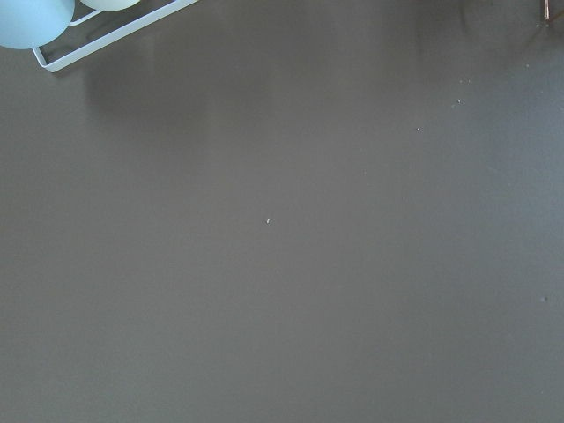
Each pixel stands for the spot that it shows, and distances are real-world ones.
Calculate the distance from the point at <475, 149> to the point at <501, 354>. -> 203 millimetres.
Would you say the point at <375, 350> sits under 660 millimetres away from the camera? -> Yes.
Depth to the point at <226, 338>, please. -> 396 millimetres.
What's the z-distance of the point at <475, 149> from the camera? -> 403 millimetres.
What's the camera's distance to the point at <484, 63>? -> 405 millimetres.
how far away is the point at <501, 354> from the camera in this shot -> 400 millimetres.
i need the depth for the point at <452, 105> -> 404 millimetres.
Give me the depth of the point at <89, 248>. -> 395 millimetres.
